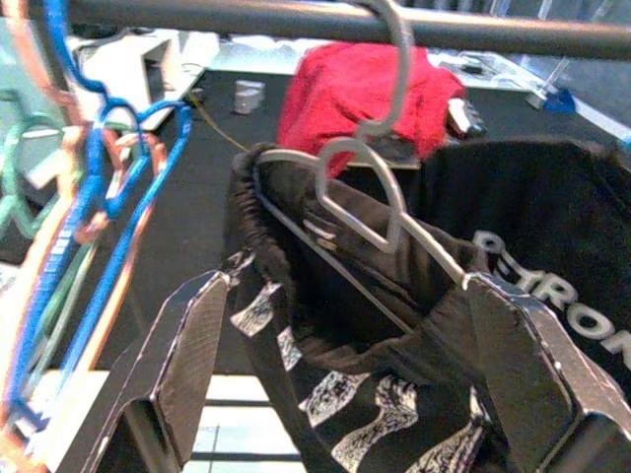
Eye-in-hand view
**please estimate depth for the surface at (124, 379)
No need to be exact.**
3 in.

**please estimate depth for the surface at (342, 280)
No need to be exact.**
12 in.

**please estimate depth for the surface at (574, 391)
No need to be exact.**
3 in.

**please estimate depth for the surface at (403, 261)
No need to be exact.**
10 in.

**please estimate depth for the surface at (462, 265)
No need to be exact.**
9 in.

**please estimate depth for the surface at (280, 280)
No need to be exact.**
13 in.

